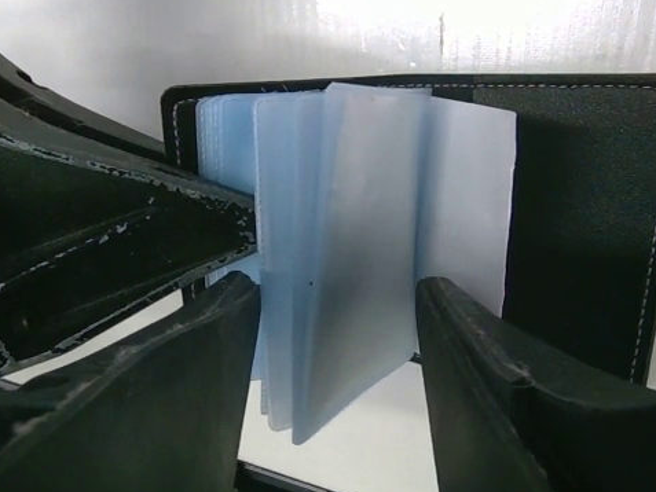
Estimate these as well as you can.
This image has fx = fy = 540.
Question: Say which is more distant from the camera: the surface at column 84, row 47 or the pale flat sheet at pixel column 472, row 204. Answer in JSON.
Answer: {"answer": "surface at column 84, row 47"}

Question: What's the length of the vector from the pale flat sheet at pixel column 472, row 204 to the surface at column 84, row 47 in centimetres? Answer in JSON.
Answer: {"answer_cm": 17.7}

Question: What's the z-distance of the surface at column 299, row 369 from the camera in centimetres? Answer in JSON.
Answer: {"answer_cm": 15.4}

